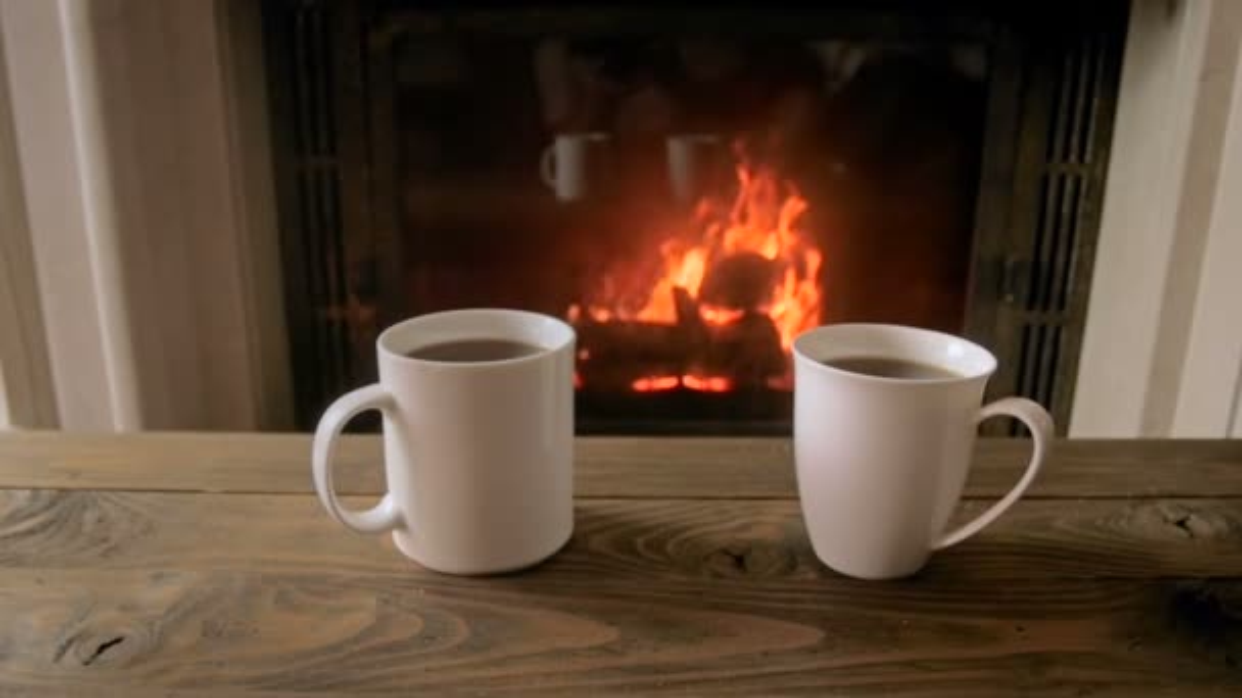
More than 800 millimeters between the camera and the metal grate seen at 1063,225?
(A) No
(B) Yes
(B) Yes
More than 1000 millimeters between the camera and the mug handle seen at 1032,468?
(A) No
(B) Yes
(A) No
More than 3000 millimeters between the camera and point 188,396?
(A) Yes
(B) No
(B) No
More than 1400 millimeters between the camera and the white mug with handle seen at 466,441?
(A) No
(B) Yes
(A) No
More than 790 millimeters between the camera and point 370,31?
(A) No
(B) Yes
(B) Yes
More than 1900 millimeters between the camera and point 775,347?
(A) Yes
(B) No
(B) No
